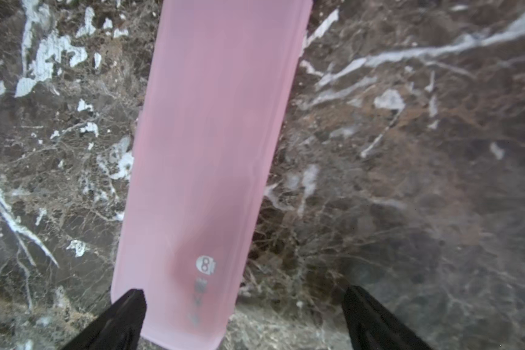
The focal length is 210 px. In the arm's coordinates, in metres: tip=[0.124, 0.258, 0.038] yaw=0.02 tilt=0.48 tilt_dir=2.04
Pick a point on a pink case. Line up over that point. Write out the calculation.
Pink case: at (227, 46)
Where the gripper would land: (253, 271)
Gap right in the image ~ -0.014 m
Gap up in the image ~ 0.122 m
Image right, in the arm's axes = (cos(yaw), sin(yaw)) = (cos(0.02), sin(0.02)) = (1.000, 0.020)
Image up, in the arm's axes = (-sin(yaw), cos(yaw)) = (-0.020, 1.000)
Move = gap right * image right + gap up * image up = -0.014 * (1.000, 0.020) + 0.122 * (-0.020, 1.000) = (-0.016, 0.122) m
Target = tip + move = (0.124, 0.258) + (-0.016, 0.122) = (0.108, 0.380) m
Distance to move = sqrt((-0.016)**2 + 0.122**2) = 0.123 m
Lined up already (within 0.02 m)? 0.123 >= 0.02, so no
